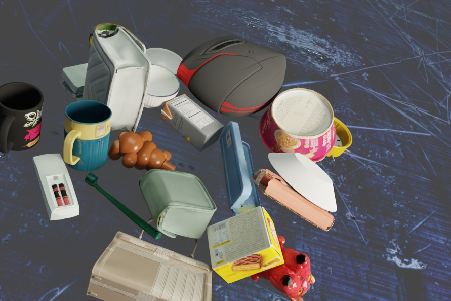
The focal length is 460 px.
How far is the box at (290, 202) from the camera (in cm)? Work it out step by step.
Opposite edges: (254, 173), (332, 225)
True size ≈ 18.2 cm
Apparent size = √((332 − 254)² + (225 − 173)²) = 94 px
Depth = focal length × true size / apparent size = 460 × 18.2 / 94 = 89.1 cm
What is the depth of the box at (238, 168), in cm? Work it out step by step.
Opposite edges: (229, 122), (246, 210)
True size ≈ 18.2 cm
Apparent size = √((246 − 229)² + (210 − 122)²) = 90 px
Depth = focal length × true size / apparent size = 460 × 18.2 / 90 = 93.0 cm
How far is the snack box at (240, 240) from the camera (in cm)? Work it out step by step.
Opposite edges: (210, 257), (276, 232)
True size ≈ 11.7 cm
Apparent size = √((276 − 210)² + (257 − 232)²) = 71 px
Depth = focal length × true size / apparent size = 460 × 11.7 / 71 = 75.8 cm
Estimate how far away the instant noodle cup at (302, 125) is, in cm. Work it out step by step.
Opposite edges: (259, 127), (335, 127)
True size ≈ 17.4 cm
Apparent size = 335 − 259 = 76 px
Depth = focal length × true size / apparent size = 460 × 17.4 / 76 = 105.3 cm
